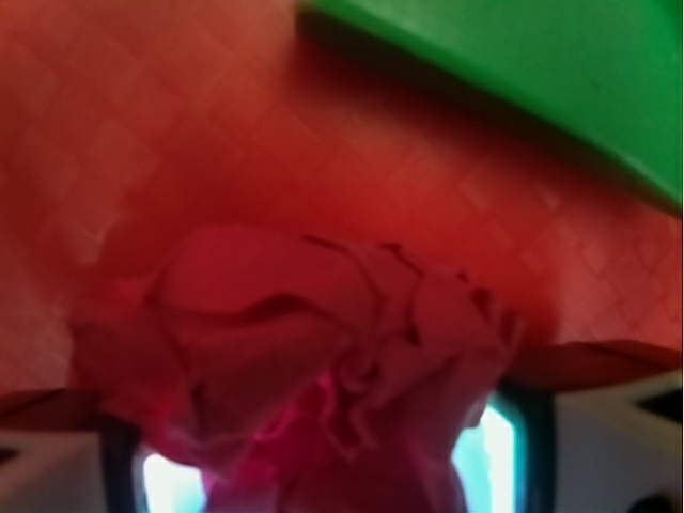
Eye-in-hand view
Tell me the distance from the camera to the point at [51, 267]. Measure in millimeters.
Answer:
58
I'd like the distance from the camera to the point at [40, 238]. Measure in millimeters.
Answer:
57
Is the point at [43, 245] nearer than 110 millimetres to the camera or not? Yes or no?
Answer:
yes
